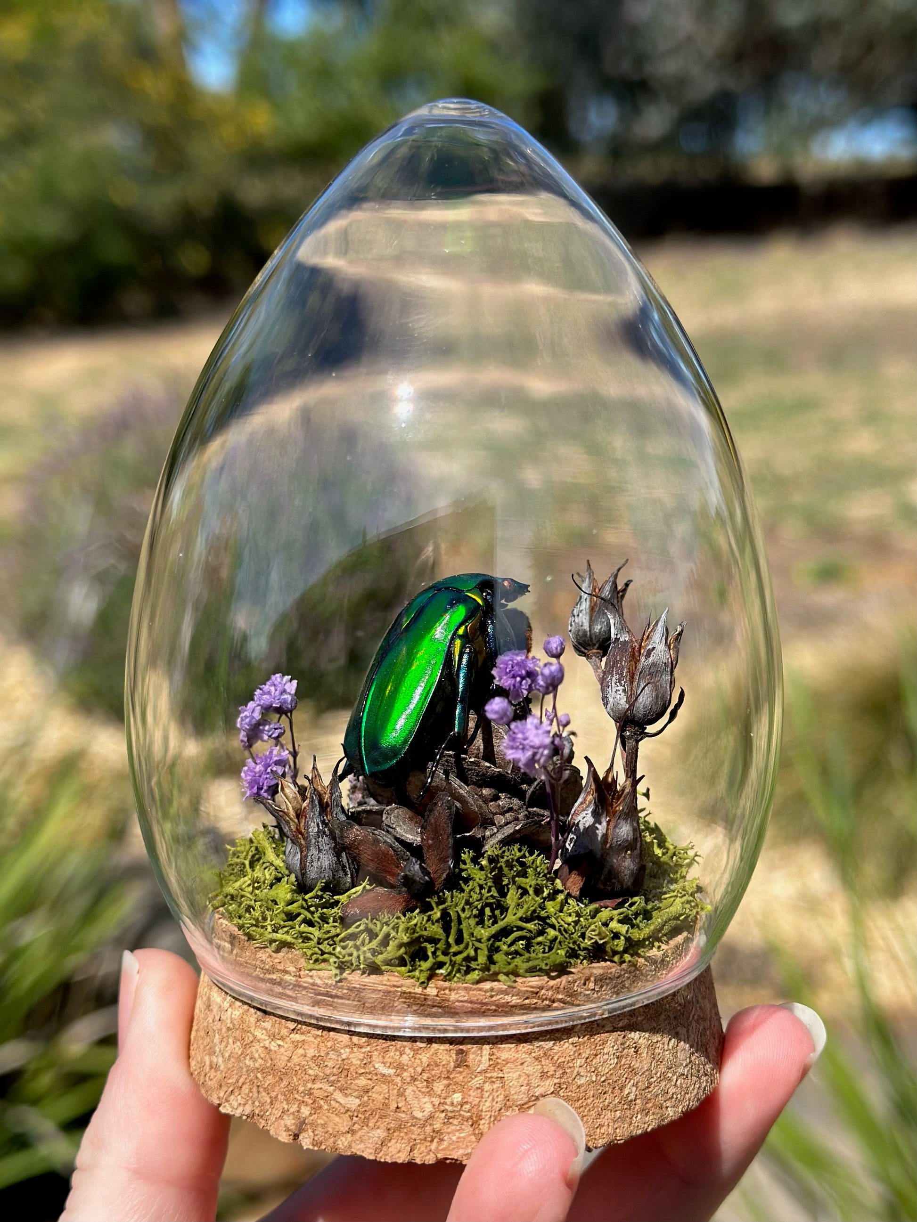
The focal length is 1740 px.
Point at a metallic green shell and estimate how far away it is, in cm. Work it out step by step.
Position in the image: (412, 671)
Edge pixels: (361, 769), (466, 573)
Size in the image = sqrt((466 - 361)^2 + (769 - 573)^2) = 222 px
True size ≈ 2.8 cm
Depth = focal length * true size / size in the image = 1740 * 2.8 / 222 = 21.9 cm
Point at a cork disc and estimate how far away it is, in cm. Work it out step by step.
Position in the image: (451, 1074)
Edge pixels: (198, 1081), (716, 1067)
Size in the image = sqrt((716 - 198)^2 + (1081 - 1067)^2) = 518 px
True size ≈ 6.3 cm
Depth = focal length * true size / size in the image = 1740 * 6.3 / 518 = 21.2 cm
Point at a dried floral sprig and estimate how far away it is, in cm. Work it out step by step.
Position in the image: (630, 712)
Edge pixels: (603, 893), (625, 561)
Size in the image = sqrt((625 - 603)^2 + (893 - 561)^2) = 333 px
True size ≈ 4.2 cm
Depth = focal length * true size / size in the image = 1740 * 4.2 / 333 = 21.9 cm
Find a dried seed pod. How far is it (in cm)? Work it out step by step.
Position in the image: (601, 840)
Edge pixels: (599, 896), (607, 772)
Size in the image = sqrt((607 - 599)^2 + (896 - 772)^2) = 124 px
True size ≈ 1.5 cm
Depth = focal length * true size / size in the image = 1740 * 1.5 / 124 = 21.0 cm
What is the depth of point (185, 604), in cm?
23.1
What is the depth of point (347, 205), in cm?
22.8
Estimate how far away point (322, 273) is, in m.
0.226
